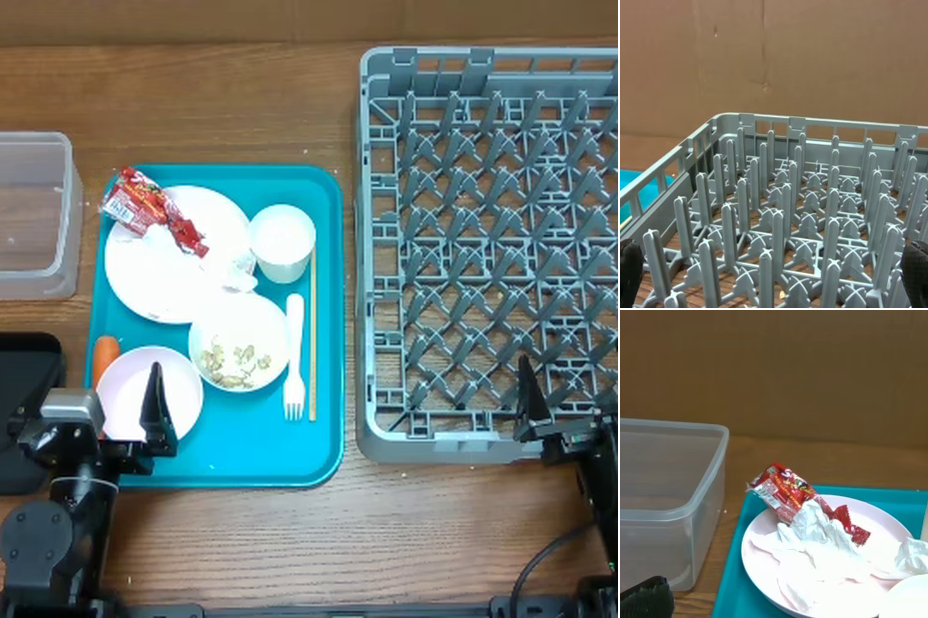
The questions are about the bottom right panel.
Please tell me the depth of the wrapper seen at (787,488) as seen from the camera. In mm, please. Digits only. 347
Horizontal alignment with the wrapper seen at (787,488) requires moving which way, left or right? left
